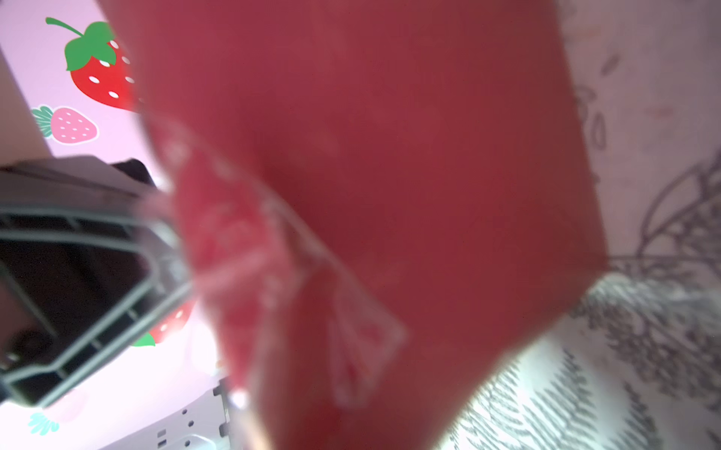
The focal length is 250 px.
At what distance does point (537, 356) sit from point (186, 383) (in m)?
0.771

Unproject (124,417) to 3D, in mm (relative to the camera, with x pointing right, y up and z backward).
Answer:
(-506, -404, -547)

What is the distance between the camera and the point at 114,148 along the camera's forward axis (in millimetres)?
529

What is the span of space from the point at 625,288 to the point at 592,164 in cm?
2.8

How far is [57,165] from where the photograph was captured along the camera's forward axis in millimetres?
79

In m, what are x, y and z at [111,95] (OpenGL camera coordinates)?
(-0.512, 0.241, -0.525)

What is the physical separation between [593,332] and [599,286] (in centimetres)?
1.3

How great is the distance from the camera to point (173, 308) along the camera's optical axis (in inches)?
2.52

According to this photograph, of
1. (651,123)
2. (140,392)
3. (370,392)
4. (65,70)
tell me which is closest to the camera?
(651,123)

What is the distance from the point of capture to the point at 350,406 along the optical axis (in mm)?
65

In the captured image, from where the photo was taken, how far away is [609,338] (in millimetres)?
63

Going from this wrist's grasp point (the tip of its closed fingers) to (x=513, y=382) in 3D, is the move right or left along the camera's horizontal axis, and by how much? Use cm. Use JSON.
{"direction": "right", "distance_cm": 5.8}

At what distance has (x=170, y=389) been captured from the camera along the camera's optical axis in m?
0.586

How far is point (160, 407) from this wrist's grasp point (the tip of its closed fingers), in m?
0.750

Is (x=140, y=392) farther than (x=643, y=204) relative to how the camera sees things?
Yes

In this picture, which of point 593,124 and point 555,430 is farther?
point 555,430

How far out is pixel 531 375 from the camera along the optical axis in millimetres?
85

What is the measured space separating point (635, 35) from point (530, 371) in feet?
0.291

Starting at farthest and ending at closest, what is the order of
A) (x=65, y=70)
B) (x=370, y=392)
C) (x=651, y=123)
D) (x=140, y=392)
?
1. (x=140, y=392)
2. (x=65, y=70)
3. (x=370, y=392)
4. (x=651, y=123)

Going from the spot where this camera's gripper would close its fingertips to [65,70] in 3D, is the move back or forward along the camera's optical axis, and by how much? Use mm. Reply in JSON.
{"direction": "forward", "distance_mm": 399}

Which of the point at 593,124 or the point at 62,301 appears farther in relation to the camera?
the point at 62,301

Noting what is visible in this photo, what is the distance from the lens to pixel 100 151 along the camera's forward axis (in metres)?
0.519

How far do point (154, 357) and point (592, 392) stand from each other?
0.767m

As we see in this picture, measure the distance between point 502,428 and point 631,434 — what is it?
0.166 ft

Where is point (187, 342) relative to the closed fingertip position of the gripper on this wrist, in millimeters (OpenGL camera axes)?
(-403, -225, -507)

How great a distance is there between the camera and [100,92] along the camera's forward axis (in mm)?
517

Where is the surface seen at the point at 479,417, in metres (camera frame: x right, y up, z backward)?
(0.056, -0.085, -0.115)
